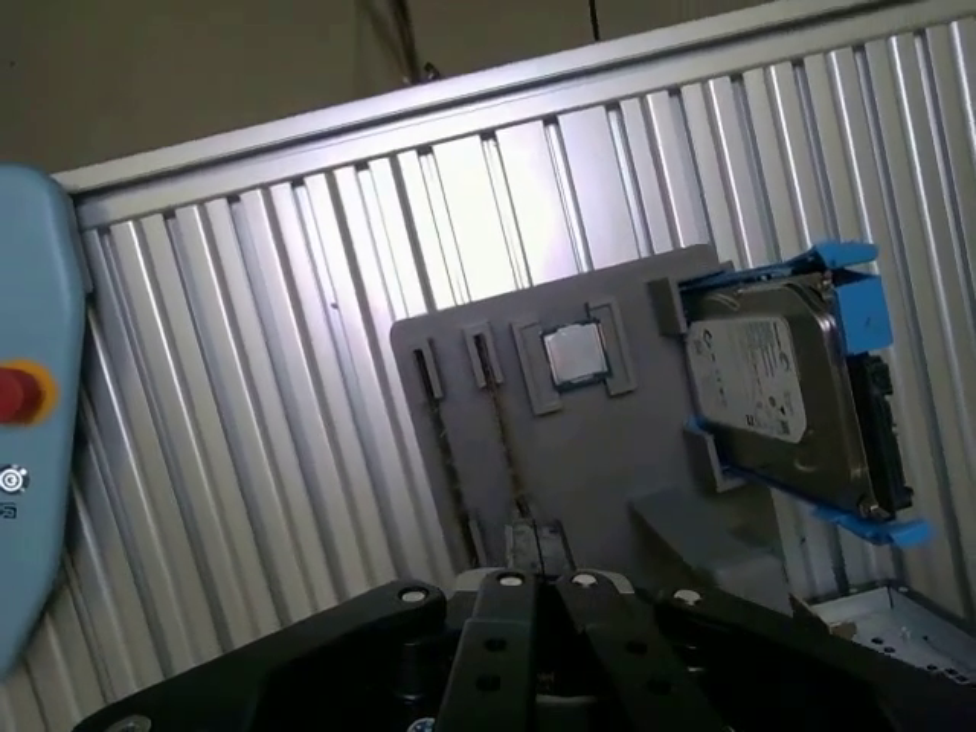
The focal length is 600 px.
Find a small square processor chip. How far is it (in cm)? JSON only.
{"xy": [575, 354], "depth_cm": 35.6}
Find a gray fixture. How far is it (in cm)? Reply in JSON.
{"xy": [595, 459], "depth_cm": 37.2}
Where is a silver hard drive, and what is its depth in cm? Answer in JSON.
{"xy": [772, 383], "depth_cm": 27.3}
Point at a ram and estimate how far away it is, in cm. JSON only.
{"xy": [444, 449], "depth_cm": 36.7}
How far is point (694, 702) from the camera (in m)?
0.072
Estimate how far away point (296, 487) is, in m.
0.374
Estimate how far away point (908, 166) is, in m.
0.376
